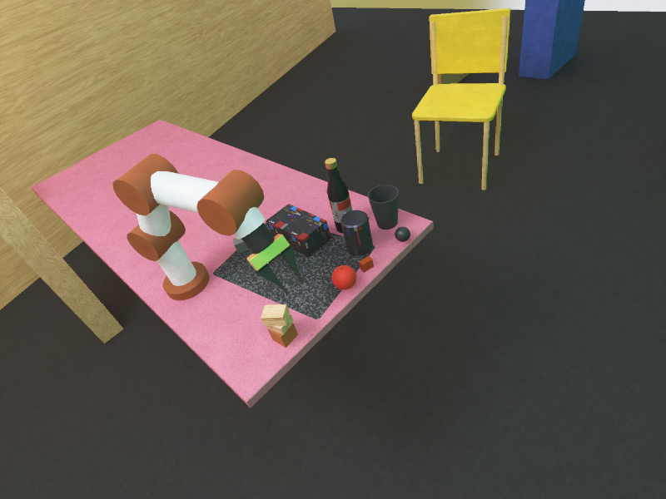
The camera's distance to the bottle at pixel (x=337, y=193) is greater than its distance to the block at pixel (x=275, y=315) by 223 mm.
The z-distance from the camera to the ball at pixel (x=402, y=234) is 1148 mm.
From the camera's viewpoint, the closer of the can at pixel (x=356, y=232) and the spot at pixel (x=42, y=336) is the can at pixel (x=356, y=232).
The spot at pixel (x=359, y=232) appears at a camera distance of 1110 mm.
